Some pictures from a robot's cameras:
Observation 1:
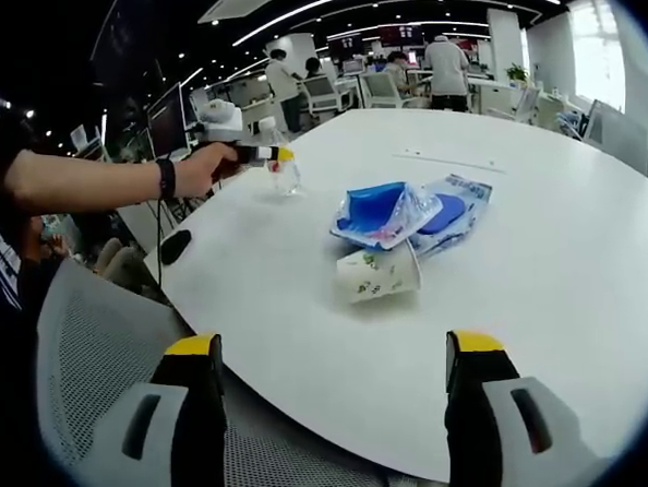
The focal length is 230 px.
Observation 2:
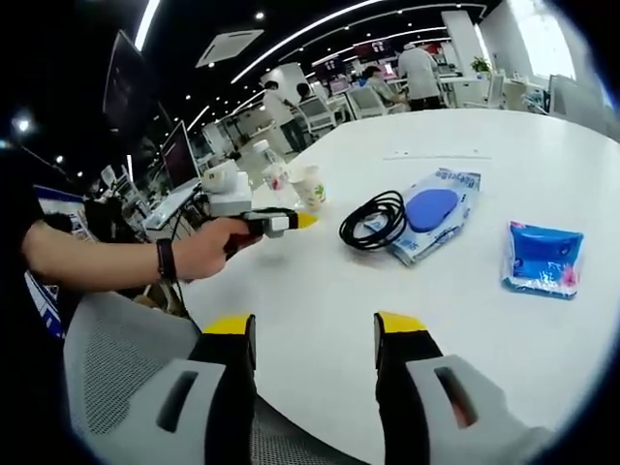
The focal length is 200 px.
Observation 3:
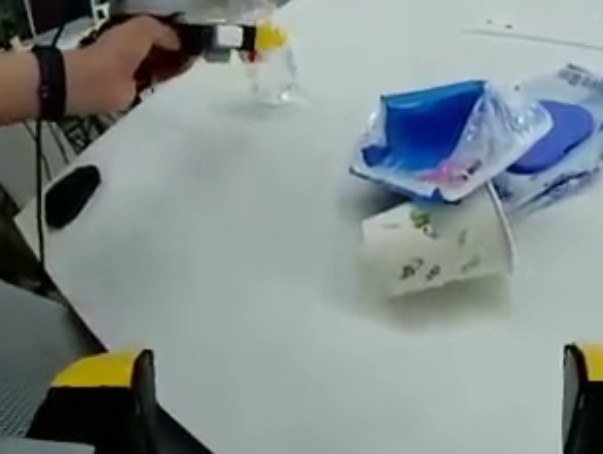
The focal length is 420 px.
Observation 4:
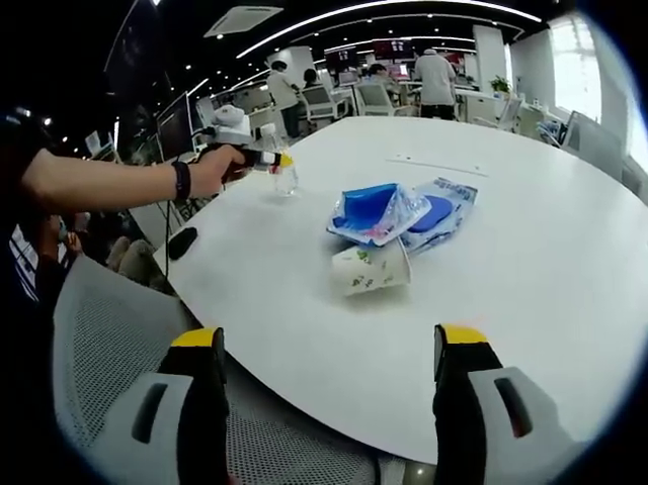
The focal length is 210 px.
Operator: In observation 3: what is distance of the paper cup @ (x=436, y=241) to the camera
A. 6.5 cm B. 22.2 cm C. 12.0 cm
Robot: B
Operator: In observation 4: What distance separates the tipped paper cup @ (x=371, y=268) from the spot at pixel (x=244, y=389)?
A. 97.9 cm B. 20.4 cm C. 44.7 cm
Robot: B
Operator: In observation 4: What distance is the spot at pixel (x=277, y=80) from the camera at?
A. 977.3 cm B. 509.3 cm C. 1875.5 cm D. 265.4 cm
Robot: D
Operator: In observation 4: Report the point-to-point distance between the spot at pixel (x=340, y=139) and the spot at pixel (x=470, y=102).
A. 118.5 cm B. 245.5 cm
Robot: B
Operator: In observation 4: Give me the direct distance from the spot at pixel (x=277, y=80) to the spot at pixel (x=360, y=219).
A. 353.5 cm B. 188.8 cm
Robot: A
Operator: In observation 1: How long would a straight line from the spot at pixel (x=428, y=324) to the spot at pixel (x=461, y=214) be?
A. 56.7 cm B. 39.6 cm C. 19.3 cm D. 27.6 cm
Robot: C
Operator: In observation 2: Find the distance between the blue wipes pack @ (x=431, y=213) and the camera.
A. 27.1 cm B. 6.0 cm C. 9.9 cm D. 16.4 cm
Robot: A
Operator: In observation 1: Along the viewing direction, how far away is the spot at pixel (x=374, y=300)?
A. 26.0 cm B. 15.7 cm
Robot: A
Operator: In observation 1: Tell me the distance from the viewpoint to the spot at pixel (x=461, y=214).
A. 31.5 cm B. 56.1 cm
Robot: A
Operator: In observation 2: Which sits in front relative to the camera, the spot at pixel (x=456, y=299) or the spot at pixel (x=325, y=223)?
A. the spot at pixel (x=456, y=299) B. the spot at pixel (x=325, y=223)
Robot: A
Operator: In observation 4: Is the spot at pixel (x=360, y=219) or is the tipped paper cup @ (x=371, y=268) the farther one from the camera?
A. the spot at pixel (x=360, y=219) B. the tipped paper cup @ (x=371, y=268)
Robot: A
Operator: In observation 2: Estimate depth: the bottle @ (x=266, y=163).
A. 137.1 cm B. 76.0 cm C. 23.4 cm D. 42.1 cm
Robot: D
